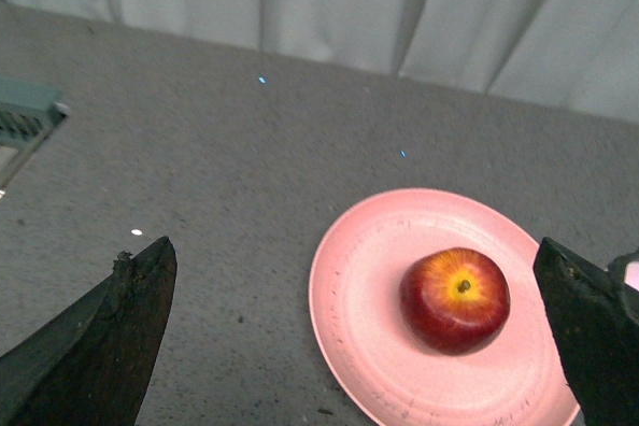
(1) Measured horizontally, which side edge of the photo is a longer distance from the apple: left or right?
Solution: Left
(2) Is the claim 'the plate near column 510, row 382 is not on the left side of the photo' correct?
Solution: Yes
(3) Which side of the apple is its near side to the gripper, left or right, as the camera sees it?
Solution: Left
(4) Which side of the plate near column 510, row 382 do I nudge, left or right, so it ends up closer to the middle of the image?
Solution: Right
